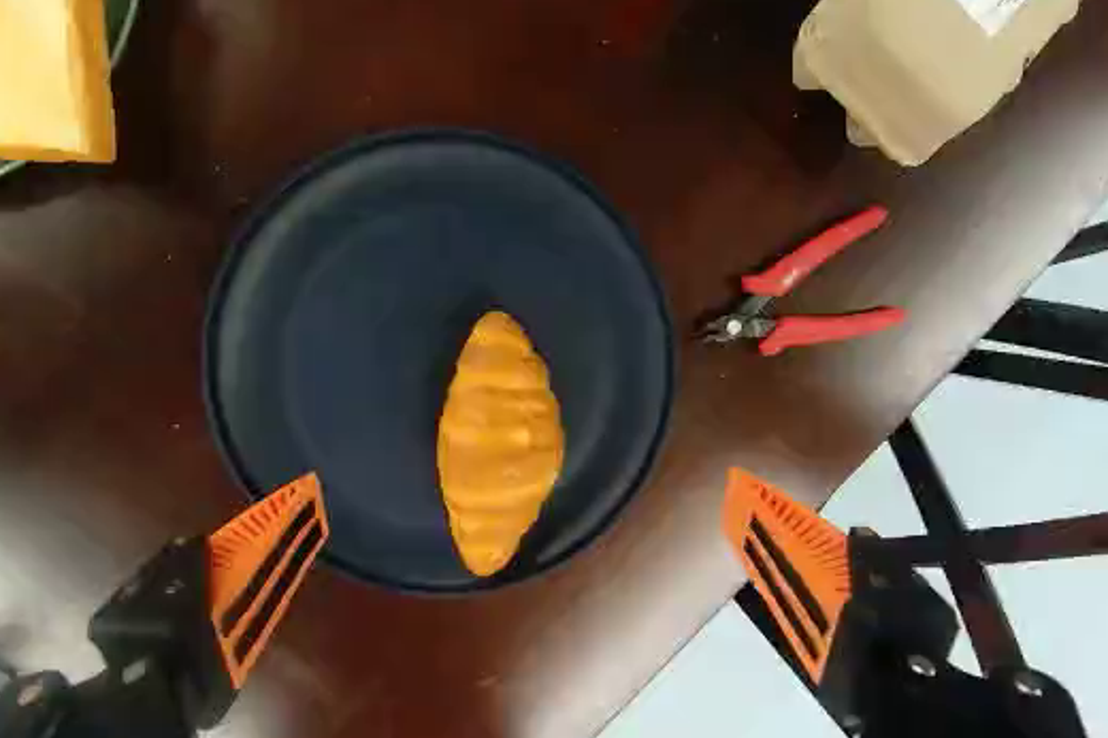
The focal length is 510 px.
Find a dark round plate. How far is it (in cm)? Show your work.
Position in the image: (354, 289)
Opposite edges: (267, 207), (617, 509)
Apparent size = sqrt((617 - 267)^2 + (509 - 207)^2) = 462 px
Actual size ≈ 25.9 cm
Distance from the camera = focal length * actual size / apparent size = 510 * 25.9 / 462 = 28.6 cm
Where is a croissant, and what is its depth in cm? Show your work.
Position in the image: (499, 434)
Opposite edges: (500, 312), (500, 568)
Apparent size = 568 - 312 = 256 px
Actual size ≈ 14.2 cm
Distance from the camera = focal length * actual size / apparent size = 510 * 14.2 / 256 = 28.3 cm
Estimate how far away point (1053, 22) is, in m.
0.23
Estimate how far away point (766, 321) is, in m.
0.30
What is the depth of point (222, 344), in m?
0.28
